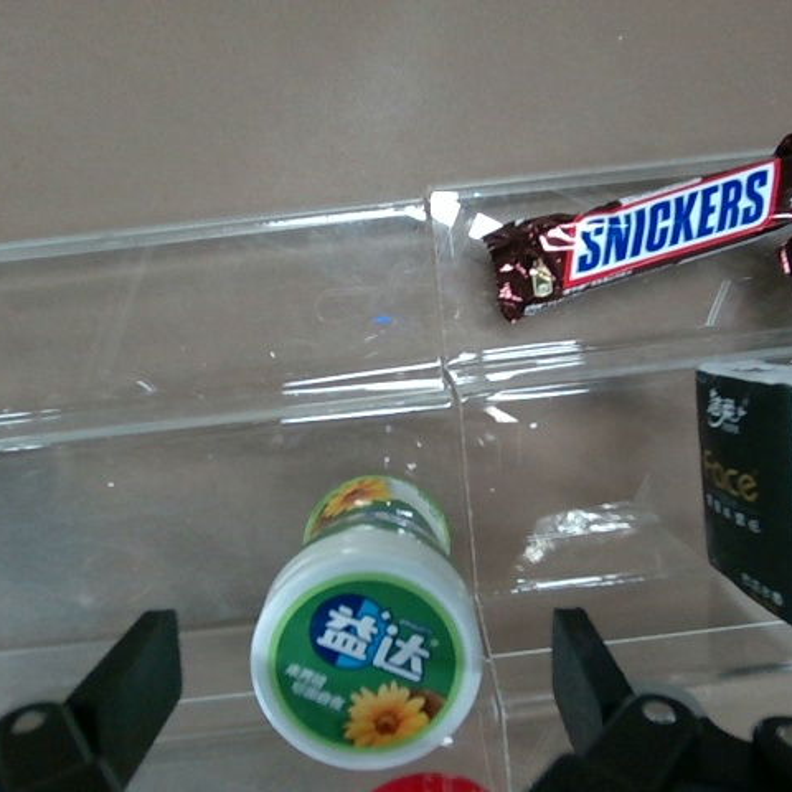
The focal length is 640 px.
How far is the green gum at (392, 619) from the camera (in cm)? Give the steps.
Physical size ≈ 5.2 cm
Edges: (250, 652), (470, 601)
Size in the image = √((470 - 250)² + (652 - 601)²) = 226 px
Distance from the camera = focal length × physical size / size in the image = 640 × 5.2 / 226 = 14.7 cm
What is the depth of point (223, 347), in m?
0.307
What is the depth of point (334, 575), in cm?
14.4
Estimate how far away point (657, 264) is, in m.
0.265
